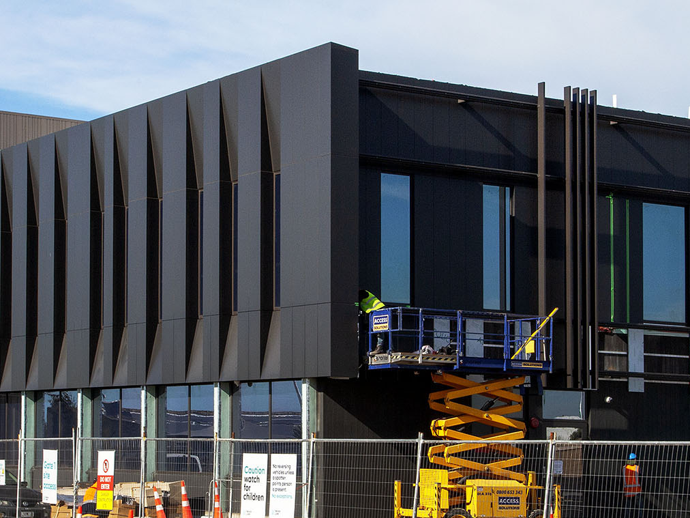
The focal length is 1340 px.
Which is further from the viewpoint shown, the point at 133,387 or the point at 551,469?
the point at 133,387

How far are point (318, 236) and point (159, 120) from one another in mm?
8759

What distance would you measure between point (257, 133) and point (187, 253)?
4.63 m

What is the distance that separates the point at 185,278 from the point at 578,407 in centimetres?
1138

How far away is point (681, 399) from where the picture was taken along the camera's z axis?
1494 inches

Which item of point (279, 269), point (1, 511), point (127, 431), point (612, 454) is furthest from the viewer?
point (127, 431)

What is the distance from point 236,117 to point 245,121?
77 cm

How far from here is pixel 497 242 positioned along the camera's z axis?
35.8 metres

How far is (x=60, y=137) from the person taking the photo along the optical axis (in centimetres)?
4358

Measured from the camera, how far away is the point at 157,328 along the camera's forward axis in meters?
38.7

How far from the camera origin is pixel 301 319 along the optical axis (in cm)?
3292

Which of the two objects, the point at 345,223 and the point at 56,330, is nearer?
the point at 345,223

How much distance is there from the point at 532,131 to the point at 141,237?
11.7 m

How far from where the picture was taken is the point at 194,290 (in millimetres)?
37525

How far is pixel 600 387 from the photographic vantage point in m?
36.6

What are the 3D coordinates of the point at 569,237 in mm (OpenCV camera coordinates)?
(5916, -548, 35534)

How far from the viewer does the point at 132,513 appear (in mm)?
25936

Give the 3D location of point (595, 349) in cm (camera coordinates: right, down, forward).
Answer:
(667, 241, 3581)

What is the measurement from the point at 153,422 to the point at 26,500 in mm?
10732

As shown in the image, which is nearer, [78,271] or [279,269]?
[279,269]

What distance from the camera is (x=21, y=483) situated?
26.0 meters

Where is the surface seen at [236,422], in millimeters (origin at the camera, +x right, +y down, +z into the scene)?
(-2922, 4401, 35863)

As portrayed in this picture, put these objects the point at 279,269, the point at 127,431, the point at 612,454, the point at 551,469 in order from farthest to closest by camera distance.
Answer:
the point at 127,431 → the point at 279,269 → the point at 612,454 → the point at 551,469
